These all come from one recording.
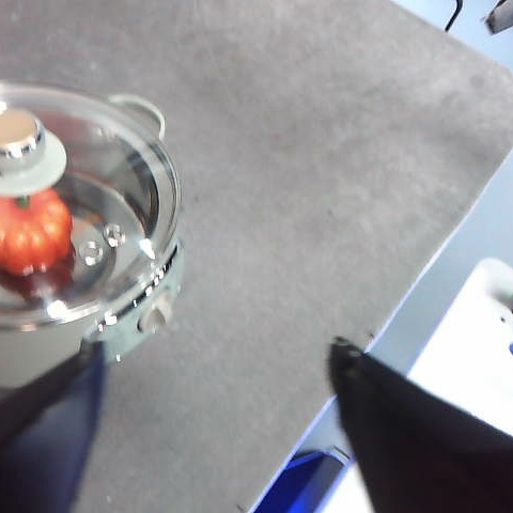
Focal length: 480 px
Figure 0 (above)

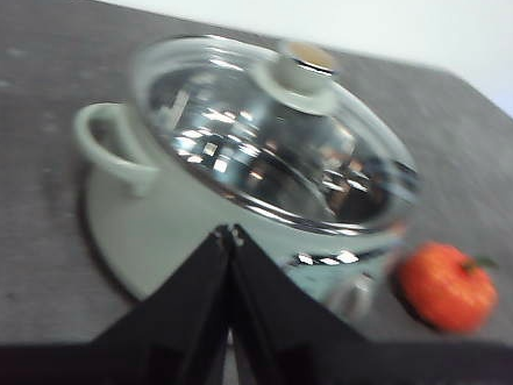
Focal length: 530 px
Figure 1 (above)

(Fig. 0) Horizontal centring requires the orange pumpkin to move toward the right.
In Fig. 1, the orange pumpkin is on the right.
